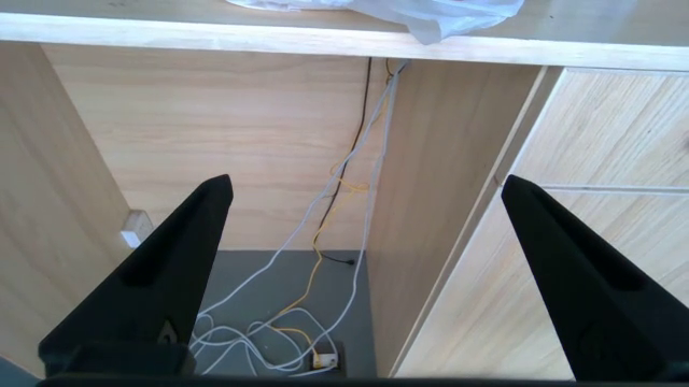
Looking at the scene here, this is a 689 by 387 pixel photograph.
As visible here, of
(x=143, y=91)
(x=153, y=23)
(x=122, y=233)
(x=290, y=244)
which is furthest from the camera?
(x=290, y=244)

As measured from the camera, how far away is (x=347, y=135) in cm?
93.7

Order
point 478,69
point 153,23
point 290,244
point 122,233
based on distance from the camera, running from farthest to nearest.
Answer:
point 290,244 > point 122,233 > point 478,69 > point 153,23

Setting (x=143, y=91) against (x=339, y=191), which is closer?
(x=143, y=91)

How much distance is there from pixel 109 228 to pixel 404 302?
859 millimetres

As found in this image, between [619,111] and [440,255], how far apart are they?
291mm

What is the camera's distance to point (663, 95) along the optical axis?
0.310 m

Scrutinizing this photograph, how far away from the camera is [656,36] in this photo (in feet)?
0.932

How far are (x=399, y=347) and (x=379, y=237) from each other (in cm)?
33.5

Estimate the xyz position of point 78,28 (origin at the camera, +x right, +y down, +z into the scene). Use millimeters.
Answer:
(-182, -118, 240)

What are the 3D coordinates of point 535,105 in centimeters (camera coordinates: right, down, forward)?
(17.8, -8.6, 32.1)

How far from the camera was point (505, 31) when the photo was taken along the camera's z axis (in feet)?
0.901

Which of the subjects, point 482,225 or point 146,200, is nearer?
point 482,225

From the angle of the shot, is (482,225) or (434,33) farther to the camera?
(482,225)

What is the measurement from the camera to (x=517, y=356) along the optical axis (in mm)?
786

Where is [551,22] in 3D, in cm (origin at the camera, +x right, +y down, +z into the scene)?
(17.4, -14.8, 28.9)

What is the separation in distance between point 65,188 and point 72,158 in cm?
7.7

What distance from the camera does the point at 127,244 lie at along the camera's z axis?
3.662 feet

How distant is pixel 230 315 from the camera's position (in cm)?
113.1

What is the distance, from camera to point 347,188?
42.22 inches

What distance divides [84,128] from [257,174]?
446 millimetres

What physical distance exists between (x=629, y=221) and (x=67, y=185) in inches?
43.08

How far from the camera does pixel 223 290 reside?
3.876 ft
